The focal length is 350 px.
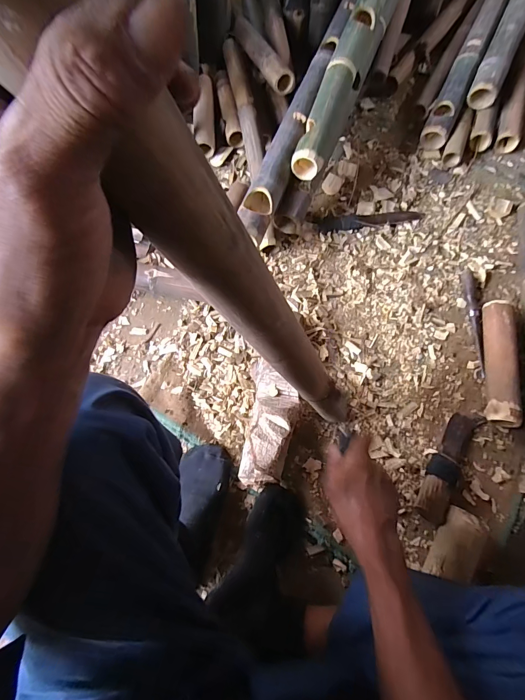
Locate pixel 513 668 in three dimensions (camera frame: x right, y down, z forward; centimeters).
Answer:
(25.5, 32.3, 35.5)

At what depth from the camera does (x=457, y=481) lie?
63.1 centimetres

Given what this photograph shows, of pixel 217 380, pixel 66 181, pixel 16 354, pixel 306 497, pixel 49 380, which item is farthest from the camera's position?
pixel 217 380

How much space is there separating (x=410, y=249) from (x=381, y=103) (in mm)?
491

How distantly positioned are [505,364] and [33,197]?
780 mm

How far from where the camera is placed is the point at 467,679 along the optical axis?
36.3cm

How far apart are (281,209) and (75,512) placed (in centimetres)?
69.1

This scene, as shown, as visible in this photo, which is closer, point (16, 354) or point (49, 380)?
point (16, 354)

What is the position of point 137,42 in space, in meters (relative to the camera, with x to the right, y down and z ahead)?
(-0.035, -0.086, 0.097)

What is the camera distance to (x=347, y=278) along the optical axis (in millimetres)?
793

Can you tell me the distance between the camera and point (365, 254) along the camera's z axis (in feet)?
2.645

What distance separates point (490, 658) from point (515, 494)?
1.160 ft

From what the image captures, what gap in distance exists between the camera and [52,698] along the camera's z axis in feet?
0.924

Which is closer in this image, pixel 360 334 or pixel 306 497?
pixel 306 497

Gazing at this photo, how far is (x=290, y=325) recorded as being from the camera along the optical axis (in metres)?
0.300

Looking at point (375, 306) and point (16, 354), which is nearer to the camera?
point (16, 354)

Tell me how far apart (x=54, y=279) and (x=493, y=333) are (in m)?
0.794

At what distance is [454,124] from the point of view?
2.913 feet

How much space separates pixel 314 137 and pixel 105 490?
0.710m

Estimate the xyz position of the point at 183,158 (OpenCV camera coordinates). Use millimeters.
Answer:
(-33, -81, 148)

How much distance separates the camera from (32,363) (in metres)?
0.143

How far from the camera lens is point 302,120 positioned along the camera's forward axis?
756mm

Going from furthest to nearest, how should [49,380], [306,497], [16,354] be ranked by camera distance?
[306,497] > [49,380] > [16,354]
